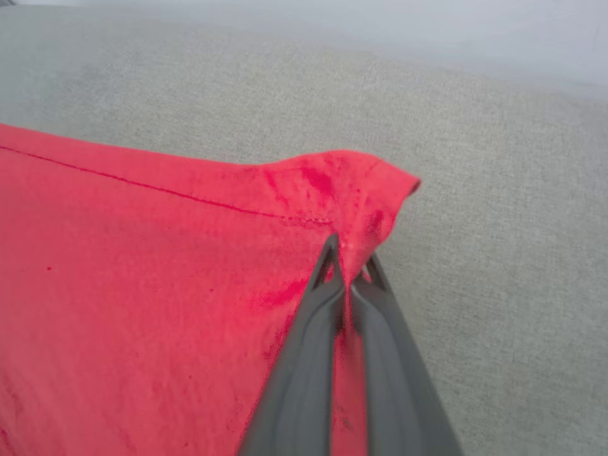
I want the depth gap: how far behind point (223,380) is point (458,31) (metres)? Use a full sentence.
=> Point (458,31) is more remote from the camera than point (223,380) by 0.195 m.
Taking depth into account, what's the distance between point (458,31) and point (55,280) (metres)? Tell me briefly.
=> The distance of point (458,31) from point (55,280) is about 0.515 m.
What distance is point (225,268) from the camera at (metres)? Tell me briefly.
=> The camera sees point (225,268) at a depth of 0.222 m.
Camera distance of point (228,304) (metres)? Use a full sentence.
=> From the look of it, point (228,304) is 0.212 m from the camera.
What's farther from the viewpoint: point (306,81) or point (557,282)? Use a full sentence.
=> Out of point (306,81) and point (557,282), the one further from the camera is point (306,81).
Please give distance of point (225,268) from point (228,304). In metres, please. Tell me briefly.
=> The distance separating point (225,268) and point (228,304) is roughly 0.025 m.
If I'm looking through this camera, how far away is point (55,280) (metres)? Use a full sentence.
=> From the look of it, point (55,280) is 0.230 m from the camera.
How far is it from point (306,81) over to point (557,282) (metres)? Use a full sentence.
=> The vector from point (306,81) to point (557,282) has a length of 0.274 m.
